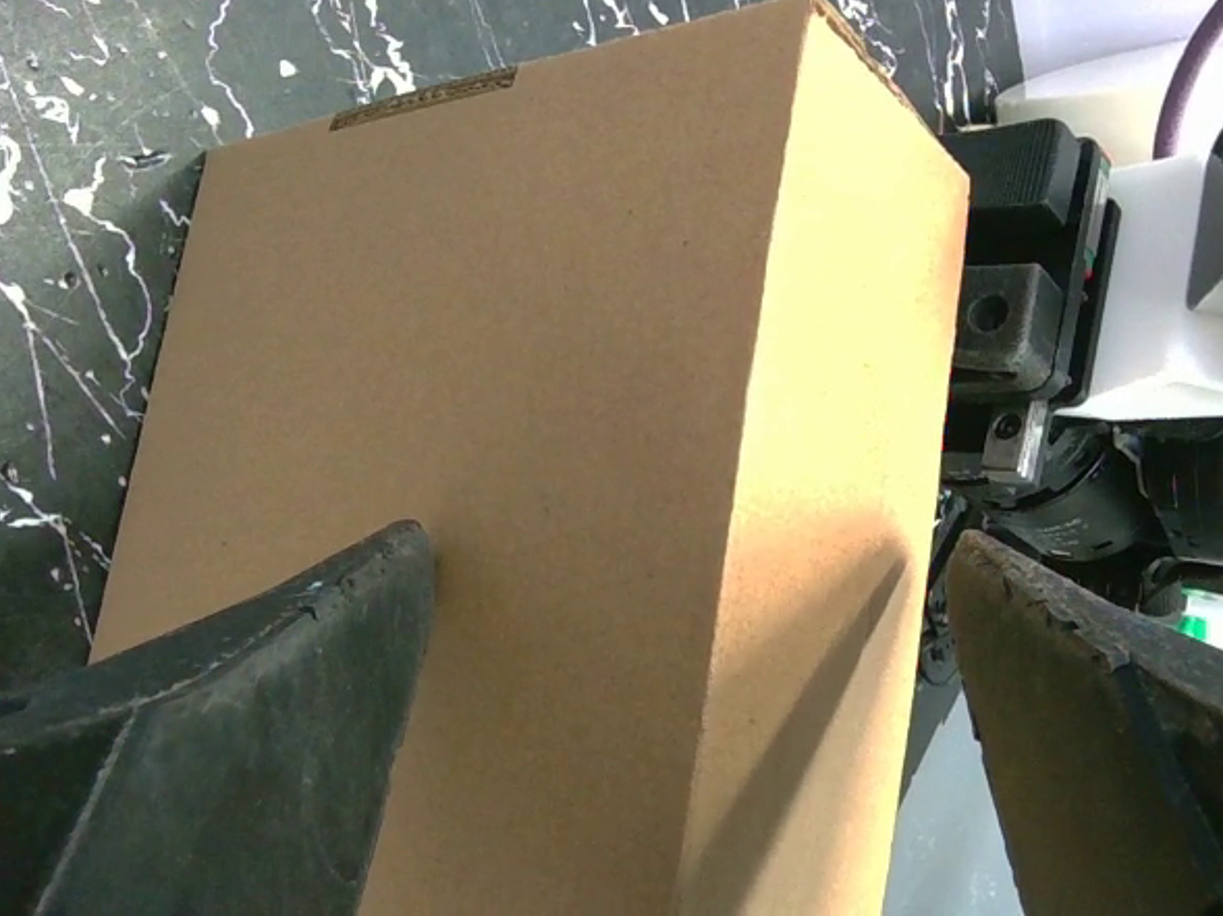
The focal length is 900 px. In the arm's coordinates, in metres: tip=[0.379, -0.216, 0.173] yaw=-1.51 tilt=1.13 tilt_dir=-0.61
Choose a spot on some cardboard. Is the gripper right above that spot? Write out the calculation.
Cardboard: pixel (559, 329)
Where the gripper would land: (685, 532)
Gap right in the image ~ -0.020 m
Gap up in the image ~ 0.033 m
Image right, in the arm's axes = (cos(yaw), sin(yaw)) = (cos(-1.51), sin(-1.51)) = (0.061, -0.998)
Image up, in the arm's axes = (-sin(yaw), cos(yaw)) = (0.998, 0.061)
Move = gap right * image right + gap up * image up = -0.020 * (0.061, -0.998) + 0.033 * (0.998, 0.061) = (0.032, 0.022) m
Target = tip + move = (0.379, -0.216) + (0.032, 0.022) = (0.411, -0.194) m
Distance to move = sqrt(0.032**2 + 0.022**2) = 0.039 m
Lined up (within 0.02 m)? 0.039 >= 0.02, so no
